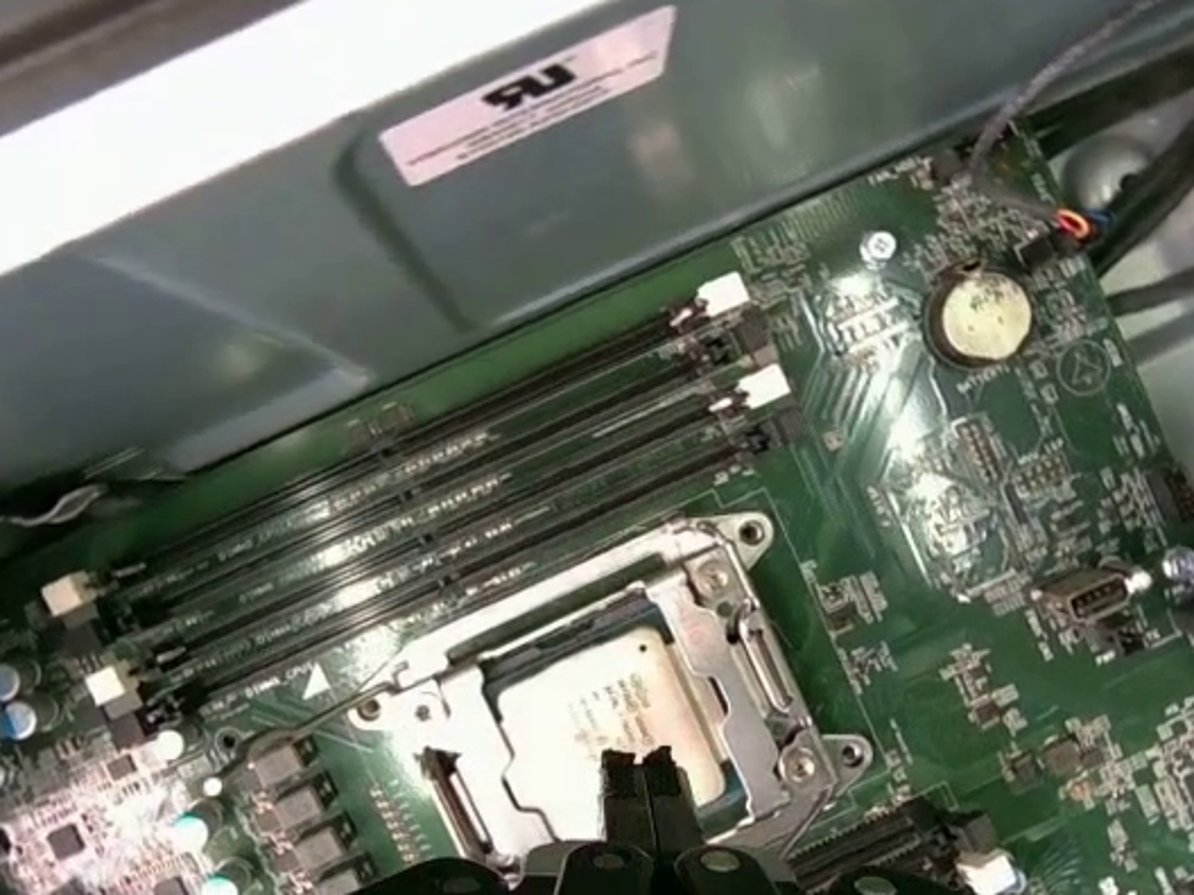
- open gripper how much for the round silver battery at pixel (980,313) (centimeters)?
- around 2.4 cm
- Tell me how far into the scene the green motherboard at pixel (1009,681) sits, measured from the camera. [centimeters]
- around 20.7 cm
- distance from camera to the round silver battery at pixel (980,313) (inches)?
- around 7.8 in
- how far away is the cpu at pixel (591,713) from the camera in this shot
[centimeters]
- around 19.6 cm
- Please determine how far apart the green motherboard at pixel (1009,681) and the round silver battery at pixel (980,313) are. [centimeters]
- around 8.5 cm
